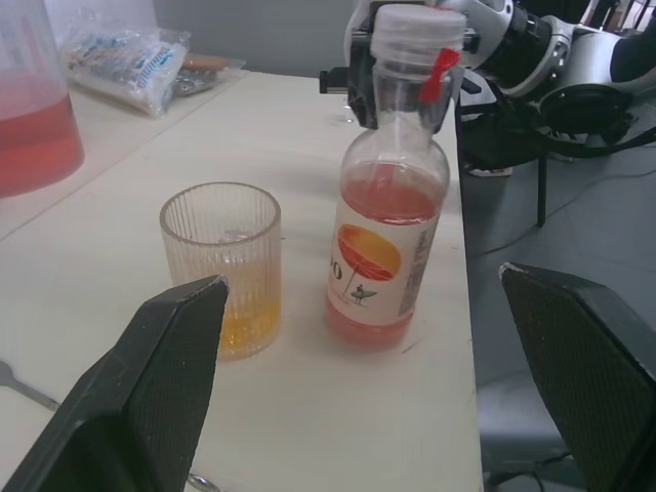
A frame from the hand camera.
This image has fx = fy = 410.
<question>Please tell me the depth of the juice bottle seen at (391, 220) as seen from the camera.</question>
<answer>0.210 m</answer>
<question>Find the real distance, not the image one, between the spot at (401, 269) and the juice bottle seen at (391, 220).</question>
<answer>0.032 m</answer>
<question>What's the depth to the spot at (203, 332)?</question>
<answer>0.081 m</answer>
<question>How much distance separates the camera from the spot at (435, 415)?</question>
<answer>0.234 m</answer>
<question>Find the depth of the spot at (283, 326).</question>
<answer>0.285 m</answer>
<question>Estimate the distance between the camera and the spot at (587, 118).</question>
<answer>0.322 m</answer>
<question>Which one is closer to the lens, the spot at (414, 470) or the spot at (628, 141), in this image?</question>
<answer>the spot at (414, 470)</answer>
